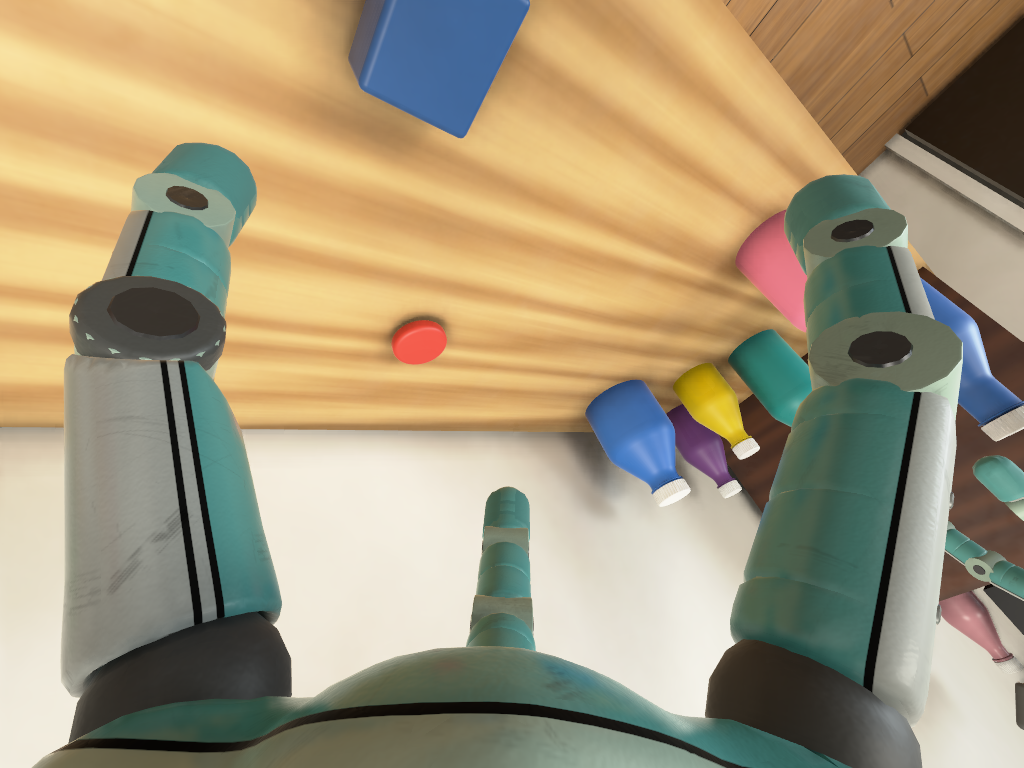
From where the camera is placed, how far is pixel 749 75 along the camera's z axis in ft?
1.062

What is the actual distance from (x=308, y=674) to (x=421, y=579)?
115 mm

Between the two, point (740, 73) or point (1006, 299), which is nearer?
point (740, 73)

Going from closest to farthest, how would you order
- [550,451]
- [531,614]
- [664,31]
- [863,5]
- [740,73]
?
[531,614] → [664,31] → [740,73] → [550,451] → [863,5]

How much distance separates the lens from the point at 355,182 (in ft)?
0.921

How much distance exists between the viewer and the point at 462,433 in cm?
57.2

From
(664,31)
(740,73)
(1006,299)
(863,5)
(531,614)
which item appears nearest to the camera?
(531,614)

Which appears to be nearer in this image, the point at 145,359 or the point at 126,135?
the point at 145,359

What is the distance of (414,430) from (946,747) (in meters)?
0.946

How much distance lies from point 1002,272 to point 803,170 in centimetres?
188.3

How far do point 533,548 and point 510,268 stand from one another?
0.313m

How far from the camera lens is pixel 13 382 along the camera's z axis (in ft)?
0.989

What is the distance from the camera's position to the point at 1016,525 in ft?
1.992

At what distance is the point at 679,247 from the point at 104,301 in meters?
0.460

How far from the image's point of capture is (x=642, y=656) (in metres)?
0.499

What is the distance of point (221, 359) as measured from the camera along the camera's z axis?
34.9 centimetres

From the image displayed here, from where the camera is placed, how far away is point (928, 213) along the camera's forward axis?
5.790 feet

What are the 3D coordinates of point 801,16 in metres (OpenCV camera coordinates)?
(0.818, -1.039, 1.282)

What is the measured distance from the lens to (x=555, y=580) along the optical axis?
19.75 inches

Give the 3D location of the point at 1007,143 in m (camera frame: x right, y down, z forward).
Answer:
(1.718, -0.834, 1.572)

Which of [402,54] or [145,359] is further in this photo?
[402,54]

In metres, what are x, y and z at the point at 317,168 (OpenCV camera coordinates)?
(-0.114, -0.127, 0.266)

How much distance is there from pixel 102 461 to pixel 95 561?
0.012 m
